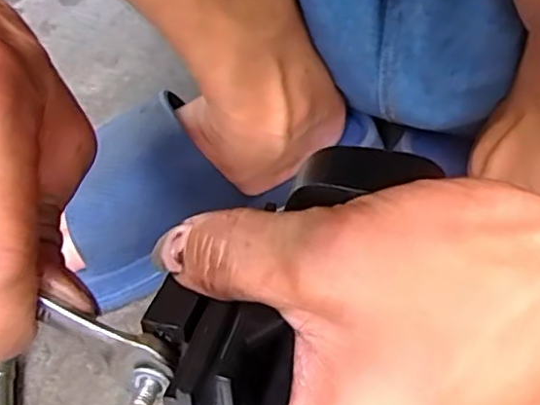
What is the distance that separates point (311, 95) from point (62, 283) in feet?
0.80

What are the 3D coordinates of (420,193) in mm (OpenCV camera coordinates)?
(36, -2, 144)

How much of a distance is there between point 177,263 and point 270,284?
4.1 centimetres

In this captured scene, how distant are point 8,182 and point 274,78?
220 millimetres

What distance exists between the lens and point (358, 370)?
0.454 feet

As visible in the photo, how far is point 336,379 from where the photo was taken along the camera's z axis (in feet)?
0.46

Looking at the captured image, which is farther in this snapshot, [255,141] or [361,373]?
[255,141]

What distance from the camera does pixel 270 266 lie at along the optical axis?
14.4 cm

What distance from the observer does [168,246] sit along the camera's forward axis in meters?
0.18

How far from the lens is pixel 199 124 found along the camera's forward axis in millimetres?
372

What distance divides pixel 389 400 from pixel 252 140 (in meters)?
0.24

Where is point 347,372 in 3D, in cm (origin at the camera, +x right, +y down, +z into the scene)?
(1.8, 4.0, 14.0)

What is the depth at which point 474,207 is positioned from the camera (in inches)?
5.49

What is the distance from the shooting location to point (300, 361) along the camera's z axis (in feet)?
0.48

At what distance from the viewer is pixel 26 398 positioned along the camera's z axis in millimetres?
336

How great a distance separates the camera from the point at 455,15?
253 mm

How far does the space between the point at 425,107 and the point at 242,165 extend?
0.12 metres

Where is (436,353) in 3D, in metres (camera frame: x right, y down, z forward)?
(0.037, 0.034, 0.133)

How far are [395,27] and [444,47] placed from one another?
0.04m

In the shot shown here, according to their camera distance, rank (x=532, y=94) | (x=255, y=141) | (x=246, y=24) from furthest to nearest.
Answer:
1. (x=255, y=141)
2. (x=246, y=24)
3. (x=532, y=94)

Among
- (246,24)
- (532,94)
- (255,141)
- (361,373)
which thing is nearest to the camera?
(361,373)
